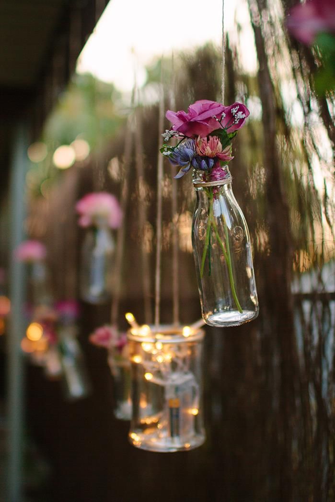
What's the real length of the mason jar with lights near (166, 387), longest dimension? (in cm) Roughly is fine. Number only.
15
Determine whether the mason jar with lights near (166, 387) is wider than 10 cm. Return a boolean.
false
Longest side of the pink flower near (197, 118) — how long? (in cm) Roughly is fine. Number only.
5
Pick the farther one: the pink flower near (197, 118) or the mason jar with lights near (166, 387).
mason jar with lights
